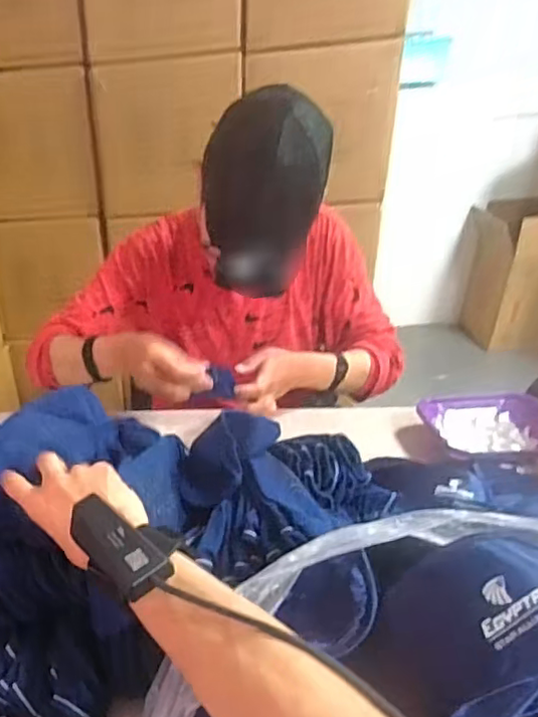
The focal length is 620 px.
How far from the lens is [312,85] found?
8.053 ft

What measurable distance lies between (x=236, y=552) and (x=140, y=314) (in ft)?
2.486

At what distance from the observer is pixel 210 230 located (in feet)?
3.251

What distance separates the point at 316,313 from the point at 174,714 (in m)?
1.004

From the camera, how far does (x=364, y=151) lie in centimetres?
250.3

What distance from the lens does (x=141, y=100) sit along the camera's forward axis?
2.430 m

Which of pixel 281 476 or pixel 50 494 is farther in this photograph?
pixel 281 476

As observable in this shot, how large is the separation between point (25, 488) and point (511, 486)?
25.22 inches

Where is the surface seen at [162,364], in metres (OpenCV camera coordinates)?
(-0.156, 0.018, 0.895)

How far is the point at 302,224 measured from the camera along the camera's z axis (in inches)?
39.55

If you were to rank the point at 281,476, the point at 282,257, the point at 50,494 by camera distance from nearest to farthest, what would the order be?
1. the point at 50,494
2. the point at 281,476
3. the point at 282,257

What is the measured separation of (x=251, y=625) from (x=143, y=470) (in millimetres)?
276

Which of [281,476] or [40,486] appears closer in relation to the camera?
[40,486]

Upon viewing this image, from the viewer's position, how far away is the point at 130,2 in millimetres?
2369

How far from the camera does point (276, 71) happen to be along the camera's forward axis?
2.423 meters

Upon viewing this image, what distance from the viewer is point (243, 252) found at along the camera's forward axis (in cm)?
97.6

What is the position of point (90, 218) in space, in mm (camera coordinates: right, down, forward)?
(-695, -477, 2485)

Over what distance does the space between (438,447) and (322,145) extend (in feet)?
1.484

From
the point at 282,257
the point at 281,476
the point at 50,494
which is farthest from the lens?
the point at 282,257

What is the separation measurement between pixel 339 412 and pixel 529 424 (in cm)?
29.7

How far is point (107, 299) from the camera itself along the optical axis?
117.0 cm

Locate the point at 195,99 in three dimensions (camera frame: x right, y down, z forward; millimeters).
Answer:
(-293, -806, 2449)
